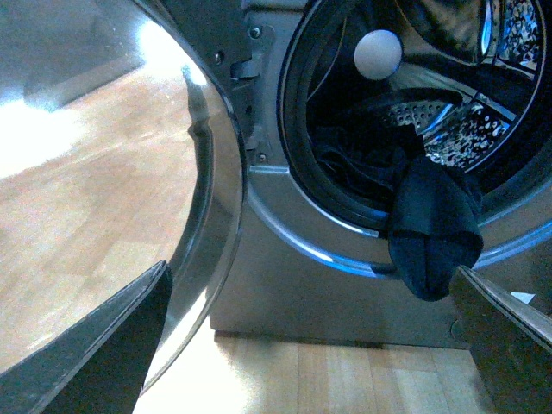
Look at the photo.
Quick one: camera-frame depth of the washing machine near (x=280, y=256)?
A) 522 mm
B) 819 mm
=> A
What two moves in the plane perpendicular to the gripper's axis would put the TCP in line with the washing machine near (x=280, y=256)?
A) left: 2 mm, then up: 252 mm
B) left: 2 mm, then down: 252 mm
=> B
